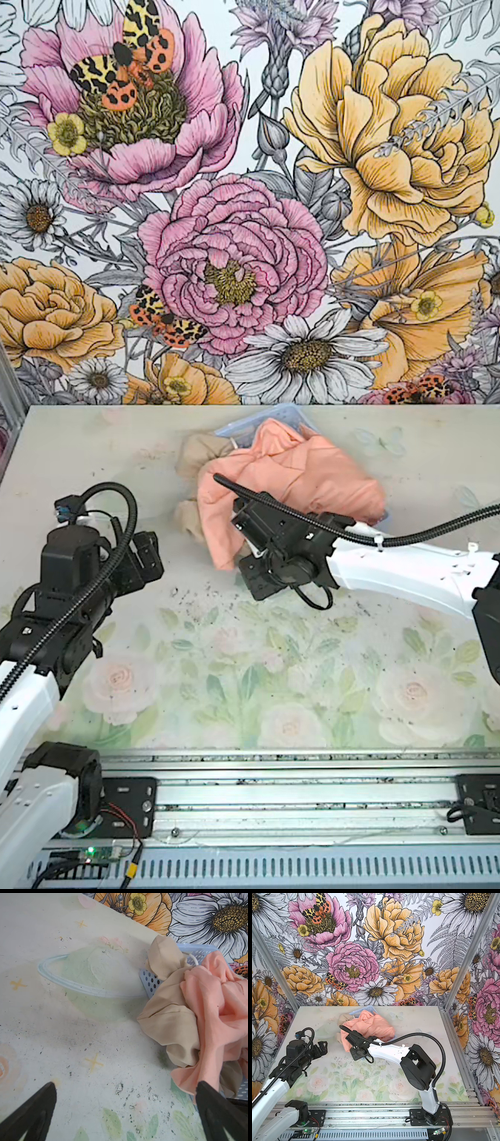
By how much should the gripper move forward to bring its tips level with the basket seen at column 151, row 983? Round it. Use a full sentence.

Along the tool axis, the basket seen at column 151, row 983 sits beyond the tool tip by 27 cm.

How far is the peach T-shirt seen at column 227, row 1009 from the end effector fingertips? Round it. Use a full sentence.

The gap from the gripper tips to the peach T-shirt seen at column 227, row 1009 is around 22 cm.

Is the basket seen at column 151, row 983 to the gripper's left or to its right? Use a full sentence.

In this image, the basket seen at column 151, row 983 sits on the gripper's right.

